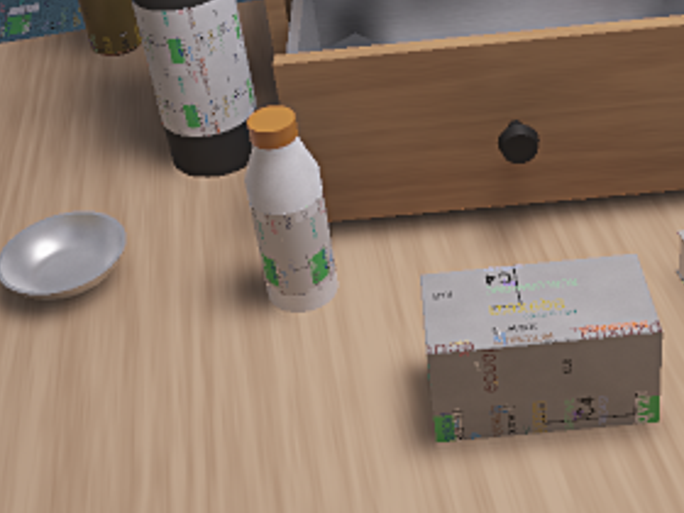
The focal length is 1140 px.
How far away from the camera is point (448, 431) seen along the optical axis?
667mm

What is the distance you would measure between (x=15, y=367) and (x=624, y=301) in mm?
399

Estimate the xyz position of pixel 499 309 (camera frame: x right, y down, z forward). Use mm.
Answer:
(89, 29, 648)

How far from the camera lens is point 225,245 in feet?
2.765

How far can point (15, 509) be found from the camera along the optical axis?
2.228ft

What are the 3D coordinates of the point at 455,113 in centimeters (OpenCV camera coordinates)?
(7.7, -9.6, 76.0)

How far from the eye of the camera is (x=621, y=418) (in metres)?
0.661

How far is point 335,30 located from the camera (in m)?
0.956

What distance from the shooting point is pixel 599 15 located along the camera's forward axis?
0.943 metres

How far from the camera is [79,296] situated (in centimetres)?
81.9

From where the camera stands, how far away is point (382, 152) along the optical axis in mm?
781

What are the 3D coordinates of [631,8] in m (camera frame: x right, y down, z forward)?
(0.244, -0.208, 0.937)

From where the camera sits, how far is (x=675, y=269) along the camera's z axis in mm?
760
